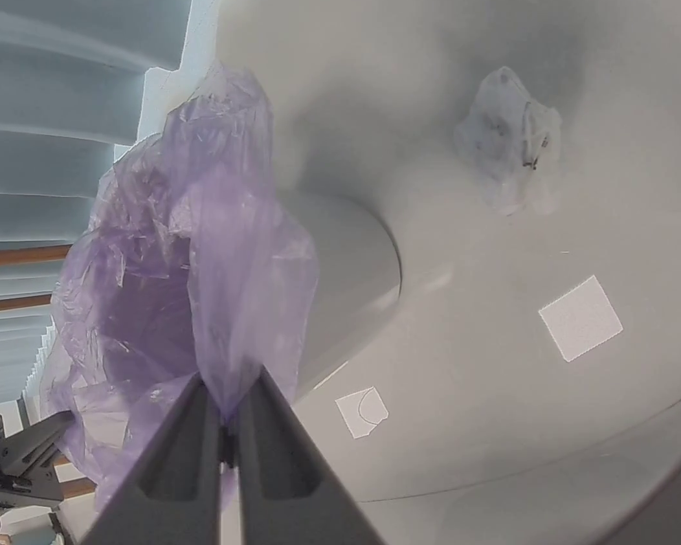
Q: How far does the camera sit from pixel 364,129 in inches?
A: Around 14.2 in.
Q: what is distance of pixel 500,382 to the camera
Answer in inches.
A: I'd estimate 13.2 in.
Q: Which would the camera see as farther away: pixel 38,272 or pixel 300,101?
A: Probably pixel 38,272.
